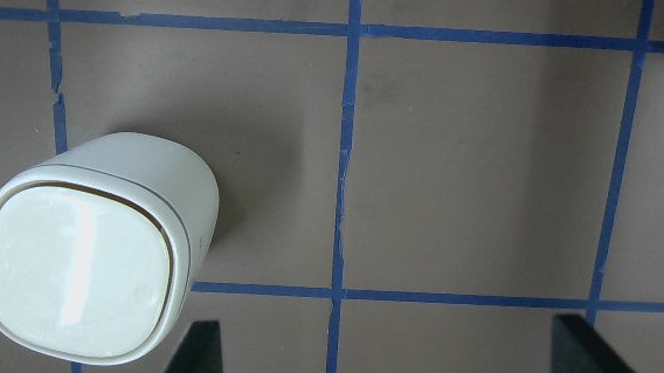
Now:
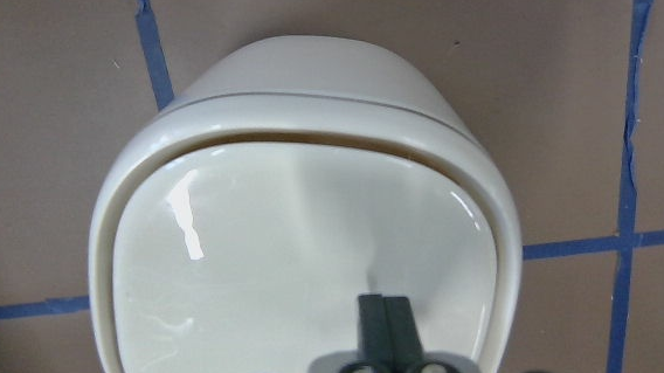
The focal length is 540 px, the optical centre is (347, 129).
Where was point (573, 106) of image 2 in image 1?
[305, 202]
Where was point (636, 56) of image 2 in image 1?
[342, 179]
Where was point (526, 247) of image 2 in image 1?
[271, 286]
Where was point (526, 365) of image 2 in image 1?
[271, 370]
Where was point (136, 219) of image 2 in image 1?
[6, 213]
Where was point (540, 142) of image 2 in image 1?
[284, 220]
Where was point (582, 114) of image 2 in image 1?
[310, 207]
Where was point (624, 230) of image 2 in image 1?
[335, 286]
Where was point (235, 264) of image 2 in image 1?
[47, 242]
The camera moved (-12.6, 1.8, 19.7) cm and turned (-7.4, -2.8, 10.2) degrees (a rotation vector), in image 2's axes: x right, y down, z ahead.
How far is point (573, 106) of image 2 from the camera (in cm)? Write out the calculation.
Match in image 1: (305, 202)
Lens distortion: small
Corrected for the turn = (305, 202) rotated by (7.4, 2.8, -10.2) degrees = (339, 136)
Disparity in x = 339 - 573 = -234 px
Pixels from centre = 339 - 347 = -8 px
Depth = (focal length * move right - pixels from centre * move ahead) / disparity = (540 * (-12.6) - (-8) * 19.7) / (-234) = (-6804 - (-157.6)) / (-234) = -6646.4 / (-234) = 28.4 cm
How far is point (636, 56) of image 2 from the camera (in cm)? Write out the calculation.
Match in image 1: (342, 179)
Lens distortion: small
Corrected for the turn = (342, 179) rotated by (7.4, 2.8, -10.2) degrees = (371, 107)
Disparity in x = 371 - 636 = -265 px
Pixels from centre = 371 - 347 = 24 px
Depth = (focal length * move right - pixels from centre * move ahead) / disparity = (540 * (-12.6) - 24 * 19.7) / (-265) = (-6804 - 472.8) / (-265) = -7276.8 / (-265) = 27.5 cm
